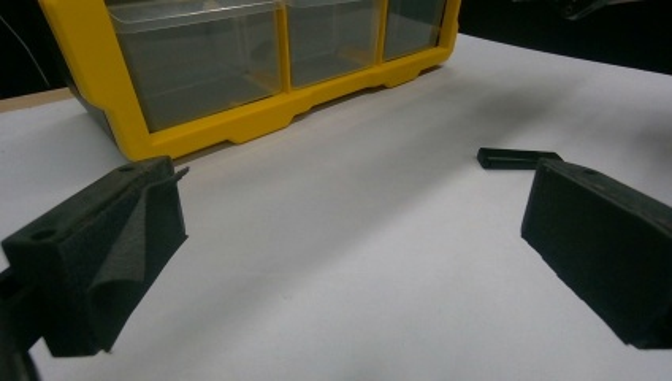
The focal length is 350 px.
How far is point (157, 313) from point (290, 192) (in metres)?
0.104

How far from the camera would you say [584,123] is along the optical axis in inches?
12.49

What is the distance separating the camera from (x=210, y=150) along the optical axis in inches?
10.48

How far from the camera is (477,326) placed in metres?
0.162

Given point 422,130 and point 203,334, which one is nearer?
point 203,334

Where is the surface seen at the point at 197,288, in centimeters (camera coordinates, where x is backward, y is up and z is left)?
(-17.4, -4.9, 7.1)

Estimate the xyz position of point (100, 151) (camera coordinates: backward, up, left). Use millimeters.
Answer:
(-262, 30, 181)

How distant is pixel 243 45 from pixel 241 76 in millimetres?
23

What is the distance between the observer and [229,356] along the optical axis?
14.9cm

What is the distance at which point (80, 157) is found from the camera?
25.3 cm

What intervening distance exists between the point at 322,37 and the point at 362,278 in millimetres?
221

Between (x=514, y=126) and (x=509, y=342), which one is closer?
(x=509, y=342)

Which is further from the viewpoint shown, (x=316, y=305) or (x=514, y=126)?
(x=514, y=126)

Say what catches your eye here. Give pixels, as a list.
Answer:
- small black block [520, 157]

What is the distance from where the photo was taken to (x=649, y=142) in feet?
0.956

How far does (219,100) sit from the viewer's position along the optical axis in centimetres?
26.4

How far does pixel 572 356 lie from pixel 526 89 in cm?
30.5

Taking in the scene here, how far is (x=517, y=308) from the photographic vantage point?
0.554 feet
